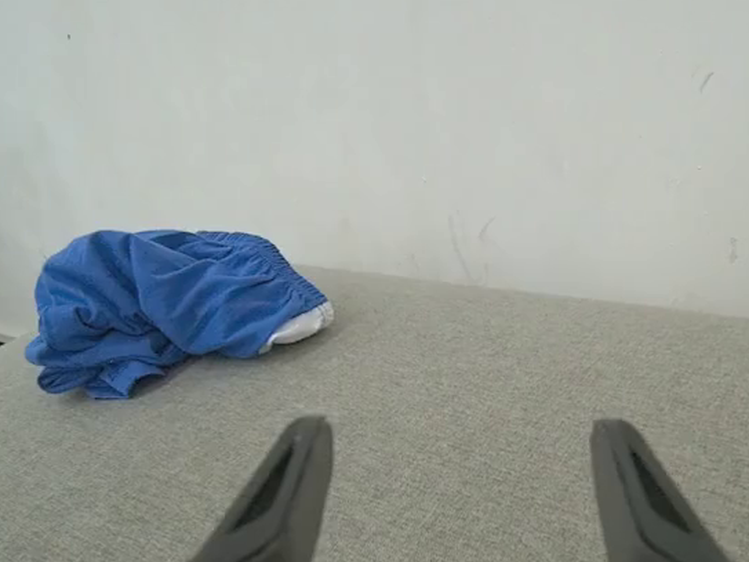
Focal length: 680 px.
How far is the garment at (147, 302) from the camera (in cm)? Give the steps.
True span ≈ 14.9 cm
Edge pixels: (35, 338), (283, 259)
Span in the image = sqrt((283 - 35)^2 + (338 - 259)^2) = 260 px
Distance from the camera = focal length * true span / span in the image = 680 * 14.9 / 260 = 39.0 cm
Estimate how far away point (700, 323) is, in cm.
41.9
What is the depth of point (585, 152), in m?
0.557
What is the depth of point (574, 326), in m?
0.425
